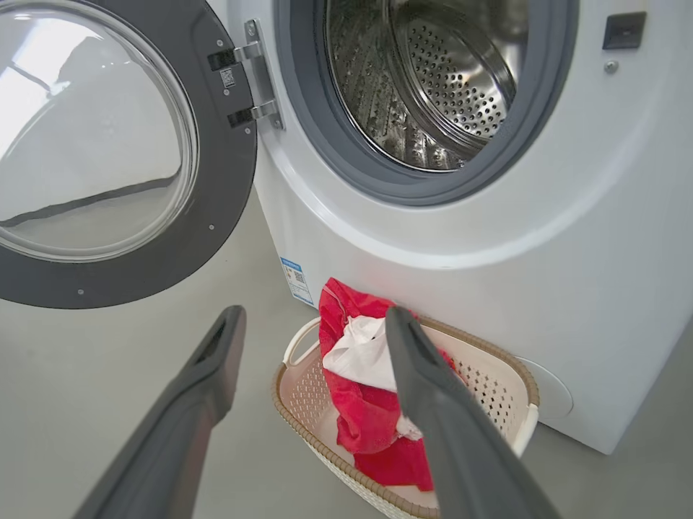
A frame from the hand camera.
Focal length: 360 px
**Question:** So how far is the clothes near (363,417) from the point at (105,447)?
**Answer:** Roughly 51.6 centimetres

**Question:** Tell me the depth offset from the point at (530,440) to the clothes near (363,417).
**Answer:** Roughly -9.4 centimetres

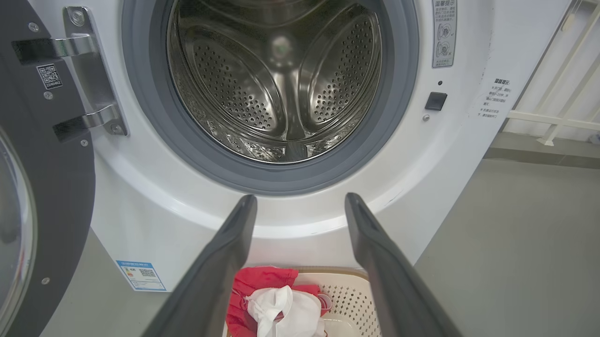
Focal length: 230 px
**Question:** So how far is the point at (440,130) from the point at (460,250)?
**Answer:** Roughly 67.3 centimetres

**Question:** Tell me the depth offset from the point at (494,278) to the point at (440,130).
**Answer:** Roughly -39.3 centimetres

